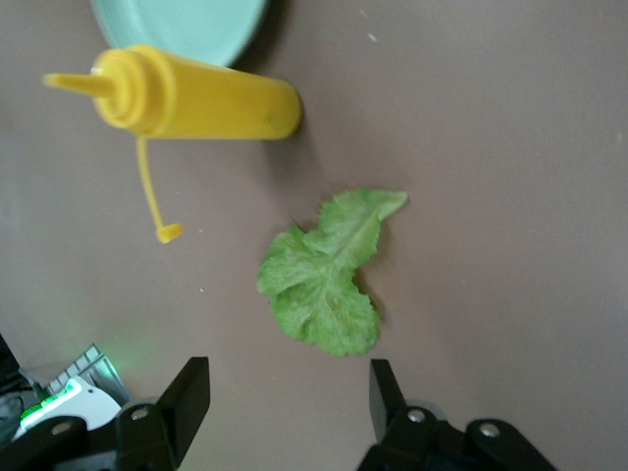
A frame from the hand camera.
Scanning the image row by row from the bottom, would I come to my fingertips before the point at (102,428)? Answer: no
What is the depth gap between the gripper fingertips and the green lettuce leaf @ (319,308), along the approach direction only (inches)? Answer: 6.6
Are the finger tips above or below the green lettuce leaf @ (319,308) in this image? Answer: below
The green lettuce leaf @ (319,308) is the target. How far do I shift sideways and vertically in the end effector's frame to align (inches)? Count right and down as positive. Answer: (0.6, 0.9)
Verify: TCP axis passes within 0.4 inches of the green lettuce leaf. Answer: no
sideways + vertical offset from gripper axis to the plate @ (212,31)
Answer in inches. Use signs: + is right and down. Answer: (-3.0, -8.5)
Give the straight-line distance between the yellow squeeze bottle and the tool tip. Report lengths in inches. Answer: 5.9
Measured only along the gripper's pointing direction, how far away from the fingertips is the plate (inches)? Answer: 7.2
